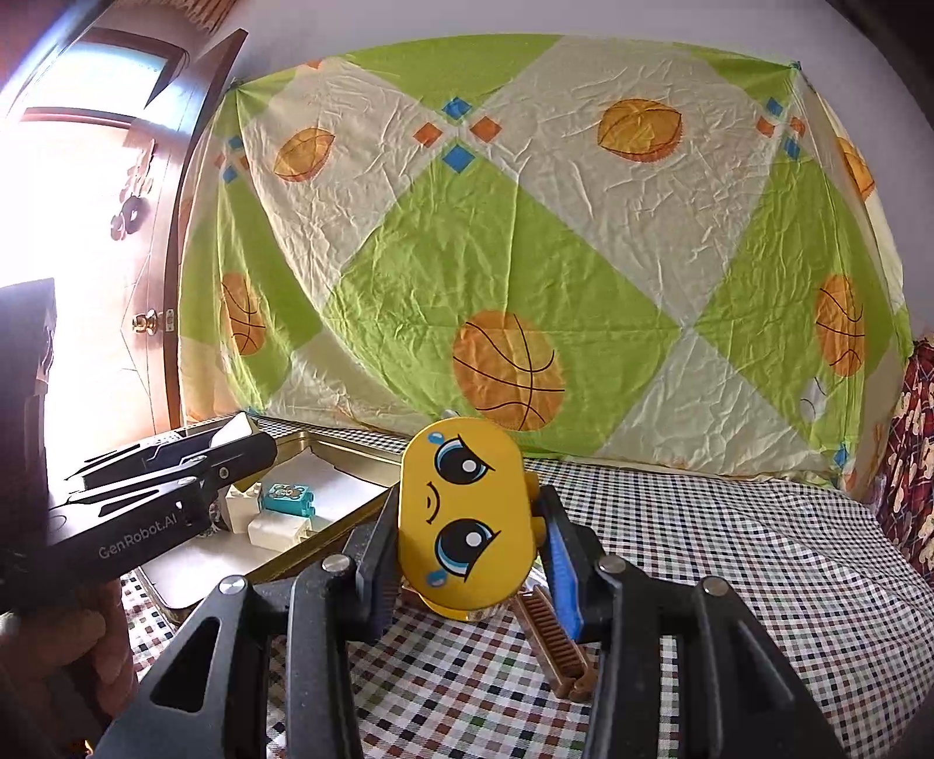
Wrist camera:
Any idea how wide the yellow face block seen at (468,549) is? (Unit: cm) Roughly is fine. 4cm
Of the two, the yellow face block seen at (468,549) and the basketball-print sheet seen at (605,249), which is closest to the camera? the yellow face block
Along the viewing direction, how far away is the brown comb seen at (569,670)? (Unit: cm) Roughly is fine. 15cm
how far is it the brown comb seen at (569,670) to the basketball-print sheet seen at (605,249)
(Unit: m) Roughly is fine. 0.45m
